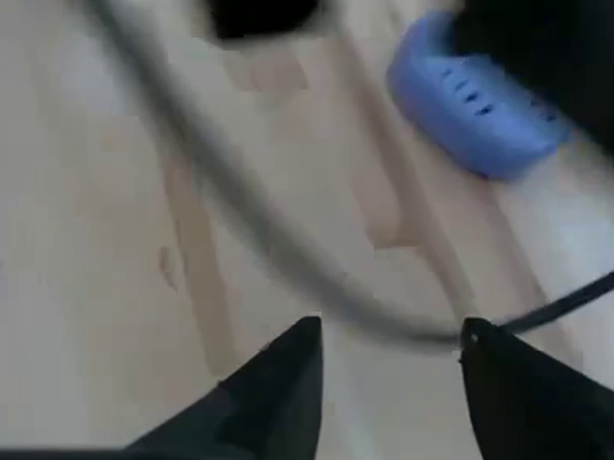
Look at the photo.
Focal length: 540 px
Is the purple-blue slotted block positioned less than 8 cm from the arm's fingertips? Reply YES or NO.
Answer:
NO
